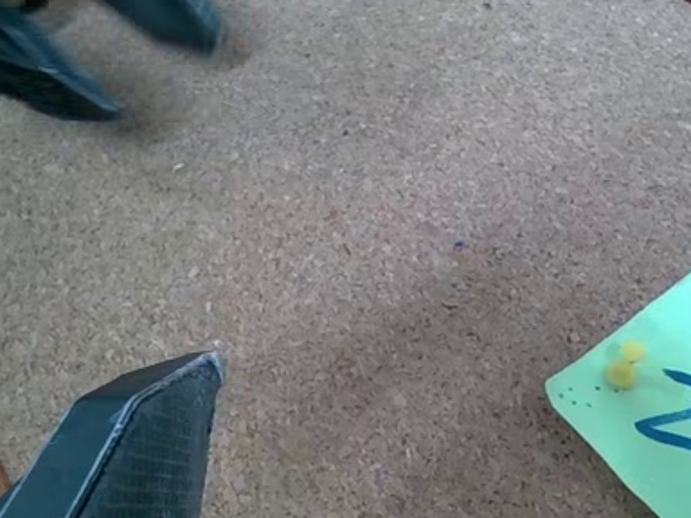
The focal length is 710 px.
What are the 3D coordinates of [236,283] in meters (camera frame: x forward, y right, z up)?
(0.204, -0.030, -0.007)

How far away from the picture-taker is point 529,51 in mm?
243

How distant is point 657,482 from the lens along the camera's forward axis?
0.153 metres

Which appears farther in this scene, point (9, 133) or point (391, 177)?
point (9, 133)

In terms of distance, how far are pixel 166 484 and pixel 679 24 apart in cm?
23.7

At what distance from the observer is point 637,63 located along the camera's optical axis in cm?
23.3

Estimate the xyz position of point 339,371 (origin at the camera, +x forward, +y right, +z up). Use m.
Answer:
(0.183, -0.001, -0.029)

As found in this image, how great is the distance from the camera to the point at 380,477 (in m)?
0.165

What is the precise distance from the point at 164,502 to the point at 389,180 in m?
0.153

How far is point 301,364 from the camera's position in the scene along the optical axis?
0.610 feet

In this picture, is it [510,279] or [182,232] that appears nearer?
[510,279]

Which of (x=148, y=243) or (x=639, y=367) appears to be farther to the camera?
(x=148, y=243)

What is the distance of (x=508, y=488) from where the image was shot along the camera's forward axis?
0.159 meters

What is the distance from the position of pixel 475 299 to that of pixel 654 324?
0.047 m

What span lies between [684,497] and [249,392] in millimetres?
108

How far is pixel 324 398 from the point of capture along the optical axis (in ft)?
0.588

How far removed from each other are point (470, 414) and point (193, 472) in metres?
0.098

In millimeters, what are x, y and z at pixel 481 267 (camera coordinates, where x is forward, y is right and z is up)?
(195, 38, -2)

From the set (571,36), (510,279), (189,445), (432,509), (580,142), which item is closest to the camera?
(189,445)

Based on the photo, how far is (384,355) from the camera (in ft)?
0.603

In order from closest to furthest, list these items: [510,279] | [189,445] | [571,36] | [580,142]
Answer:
[189,445]
[510,279]
[580,142]
[571,36]

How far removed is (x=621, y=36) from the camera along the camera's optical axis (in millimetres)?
242

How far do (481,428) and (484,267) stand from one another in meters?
0.048
